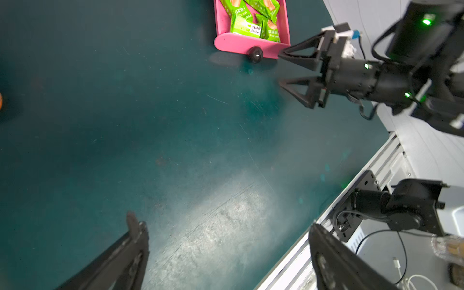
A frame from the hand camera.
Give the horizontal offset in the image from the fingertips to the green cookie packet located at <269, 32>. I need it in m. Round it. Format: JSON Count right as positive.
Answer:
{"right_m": 0.09}
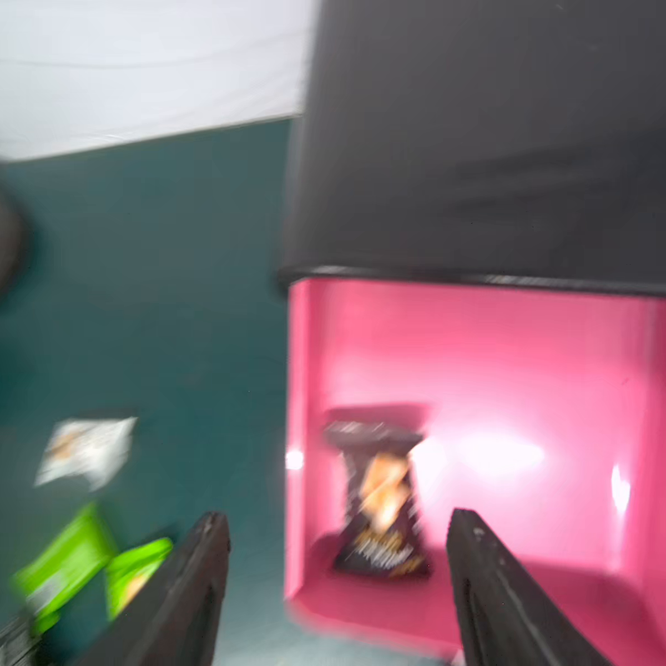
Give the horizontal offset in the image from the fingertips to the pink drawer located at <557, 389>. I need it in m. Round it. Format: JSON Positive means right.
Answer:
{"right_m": 0.12}
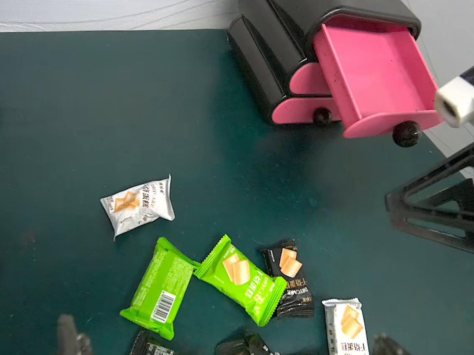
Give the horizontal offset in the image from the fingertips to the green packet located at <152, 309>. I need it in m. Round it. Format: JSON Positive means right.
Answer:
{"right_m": -0.07}
